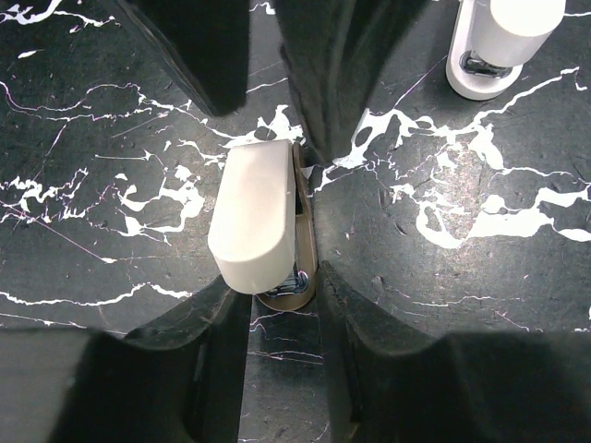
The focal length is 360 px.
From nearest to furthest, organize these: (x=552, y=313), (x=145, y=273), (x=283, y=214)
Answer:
1. (x=283, y=214)
2. (x=552, y=313)
3. (x=145, y=273)

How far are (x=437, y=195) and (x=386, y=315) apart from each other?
77mm

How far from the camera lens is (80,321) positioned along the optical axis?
16.7cm

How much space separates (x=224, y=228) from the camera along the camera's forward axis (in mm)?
100

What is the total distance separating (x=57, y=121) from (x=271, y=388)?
0.162 meters

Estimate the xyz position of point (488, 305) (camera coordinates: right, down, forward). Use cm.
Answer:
(7.9, 3.2, 14.2)

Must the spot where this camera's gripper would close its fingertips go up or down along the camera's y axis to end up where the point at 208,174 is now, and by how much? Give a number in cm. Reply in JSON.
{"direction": "up", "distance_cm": 4.1}

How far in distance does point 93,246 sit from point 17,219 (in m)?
0.045

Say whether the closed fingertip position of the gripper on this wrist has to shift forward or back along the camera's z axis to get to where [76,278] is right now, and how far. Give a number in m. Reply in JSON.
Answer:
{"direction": "forward", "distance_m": 0.020}

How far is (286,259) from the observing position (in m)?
0.100

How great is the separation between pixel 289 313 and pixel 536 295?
0.320 feet

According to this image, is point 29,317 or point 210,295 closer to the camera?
point 210,295

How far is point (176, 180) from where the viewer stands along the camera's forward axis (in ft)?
0.542

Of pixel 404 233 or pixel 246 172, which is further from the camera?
pixel 404 233

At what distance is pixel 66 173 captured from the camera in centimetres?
17.4

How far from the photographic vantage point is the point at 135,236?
0.166 metres

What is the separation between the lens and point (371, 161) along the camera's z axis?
15.3cm

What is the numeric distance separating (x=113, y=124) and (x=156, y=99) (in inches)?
0.96

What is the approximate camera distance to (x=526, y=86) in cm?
14.6

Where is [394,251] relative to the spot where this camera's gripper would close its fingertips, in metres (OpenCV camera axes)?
(0.045, -0.008, 0.000)

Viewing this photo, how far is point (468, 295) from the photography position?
0.470ft

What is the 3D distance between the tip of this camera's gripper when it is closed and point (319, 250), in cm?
1.7

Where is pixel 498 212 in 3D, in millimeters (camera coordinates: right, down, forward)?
(84, -4, 144)

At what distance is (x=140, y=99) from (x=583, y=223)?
0.197 meters

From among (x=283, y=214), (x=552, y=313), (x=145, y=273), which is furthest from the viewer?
(x=145, y=273)

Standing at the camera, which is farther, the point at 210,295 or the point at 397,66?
the point at 397,66

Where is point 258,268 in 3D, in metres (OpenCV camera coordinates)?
(-0.008, 0.011, 0.094)
